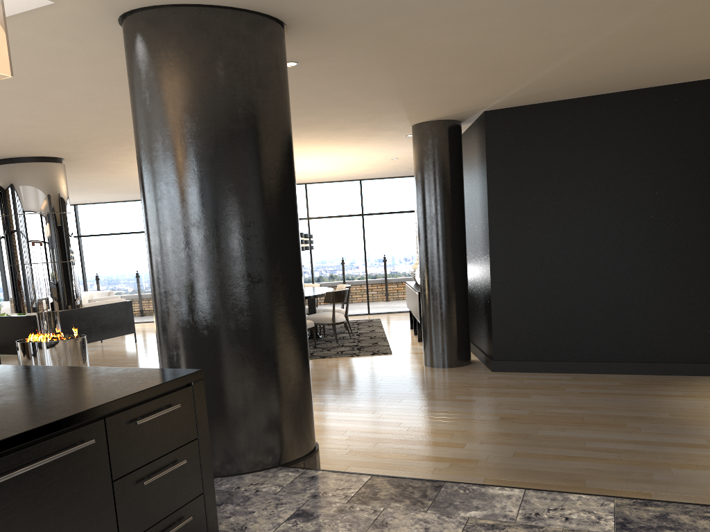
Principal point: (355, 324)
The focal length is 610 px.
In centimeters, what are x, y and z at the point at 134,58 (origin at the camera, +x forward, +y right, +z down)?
(320, -115, -139)

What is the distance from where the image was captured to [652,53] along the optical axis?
4584 mm

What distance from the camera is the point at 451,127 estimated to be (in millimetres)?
6642

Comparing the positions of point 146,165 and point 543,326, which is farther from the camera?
point 543,326

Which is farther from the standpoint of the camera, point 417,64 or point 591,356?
point 591,356

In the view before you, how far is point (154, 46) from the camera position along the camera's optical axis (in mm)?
3150

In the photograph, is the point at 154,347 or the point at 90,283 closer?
the point at 154,347

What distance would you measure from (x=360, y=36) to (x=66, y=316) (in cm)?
734

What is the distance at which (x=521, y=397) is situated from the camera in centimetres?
551

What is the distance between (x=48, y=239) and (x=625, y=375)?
6.68m

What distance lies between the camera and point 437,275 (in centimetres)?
685

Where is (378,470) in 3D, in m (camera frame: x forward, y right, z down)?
(3.99, 0.16, 0.95)

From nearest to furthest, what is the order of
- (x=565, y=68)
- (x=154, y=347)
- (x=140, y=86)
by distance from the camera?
(x=140, y=86) → (x=565, y=68) → (x=154, y=347)

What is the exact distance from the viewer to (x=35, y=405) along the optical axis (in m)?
1.77

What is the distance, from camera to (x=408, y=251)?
12.4 m

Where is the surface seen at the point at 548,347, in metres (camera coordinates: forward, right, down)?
(6.38, 2.02, 0.24)

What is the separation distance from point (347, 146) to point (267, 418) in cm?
536

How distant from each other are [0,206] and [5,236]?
357 mm

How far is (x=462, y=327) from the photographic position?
6949mm

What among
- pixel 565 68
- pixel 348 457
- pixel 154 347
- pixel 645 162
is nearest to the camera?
pixel 348 457

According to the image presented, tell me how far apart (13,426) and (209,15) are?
8.04ft

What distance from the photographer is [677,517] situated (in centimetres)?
263

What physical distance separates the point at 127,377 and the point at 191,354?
127cm
